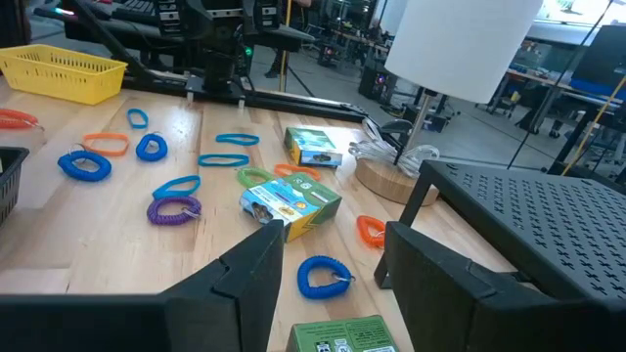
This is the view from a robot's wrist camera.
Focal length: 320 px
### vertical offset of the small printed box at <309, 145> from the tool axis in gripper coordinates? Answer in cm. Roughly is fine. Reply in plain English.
The TCP, moving up or down in the tool frame to center on the small printed box at <309, 145>, needs to go 8 centimetres down.

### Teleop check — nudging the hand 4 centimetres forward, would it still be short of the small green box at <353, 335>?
yes

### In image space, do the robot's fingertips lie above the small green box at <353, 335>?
Yes.

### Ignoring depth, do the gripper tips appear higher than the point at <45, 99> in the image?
No.

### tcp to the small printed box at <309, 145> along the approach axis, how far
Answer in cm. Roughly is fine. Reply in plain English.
The small printed box at <309, 145> lies ahead of the gripper tips, along the gripper axis, by 42 centimetres.

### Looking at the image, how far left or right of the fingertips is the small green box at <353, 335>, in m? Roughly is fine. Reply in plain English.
The horizontal offset in the image from the tool tip to the small green box at <353, 335> is 0.02 metres to the right.

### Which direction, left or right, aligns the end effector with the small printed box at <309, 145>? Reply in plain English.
Relative to the end effector, the small printed box at <309, 145> falls on the left.

